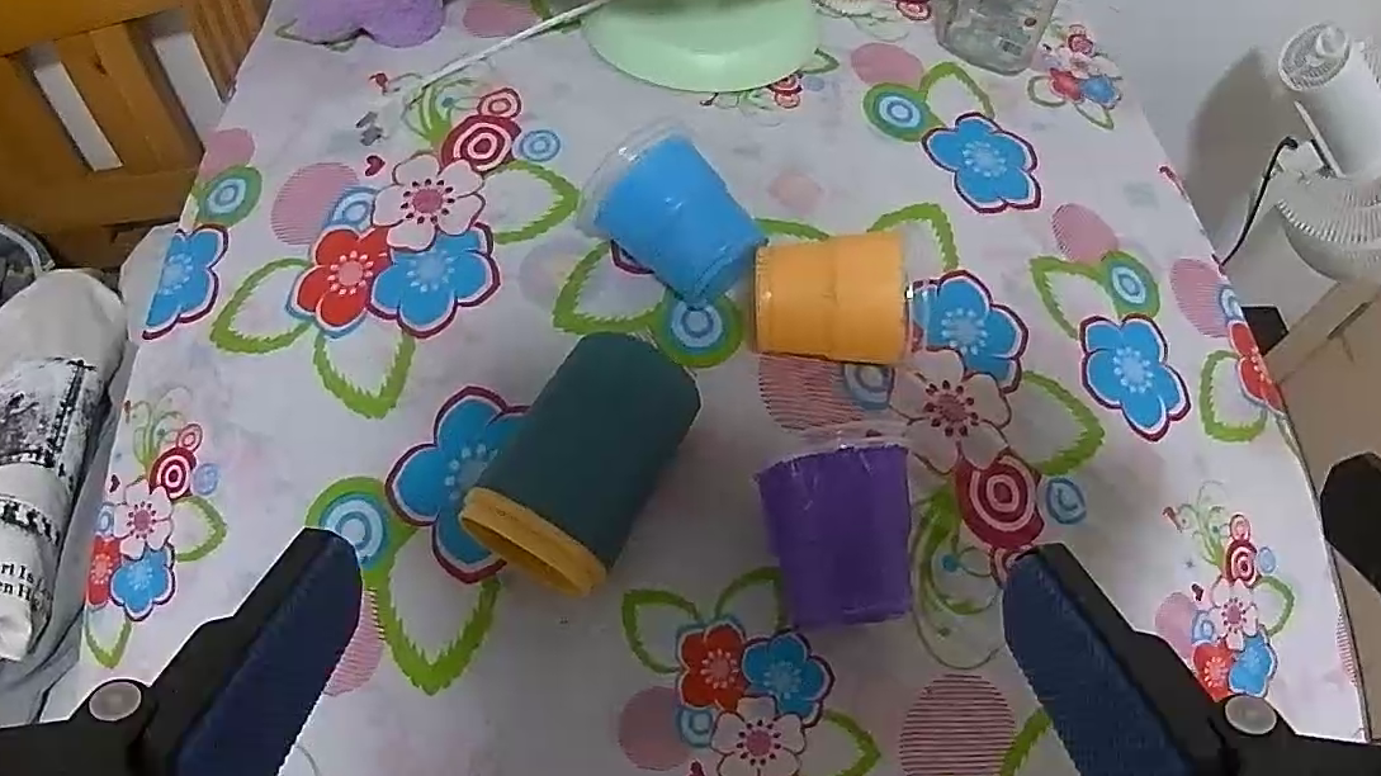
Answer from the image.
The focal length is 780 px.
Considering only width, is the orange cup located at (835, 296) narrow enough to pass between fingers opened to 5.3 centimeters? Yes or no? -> No.
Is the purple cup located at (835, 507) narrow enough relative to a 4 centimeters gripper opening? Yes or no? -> No.
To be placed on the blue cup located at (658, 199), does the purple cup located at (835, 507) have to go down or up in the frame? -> up
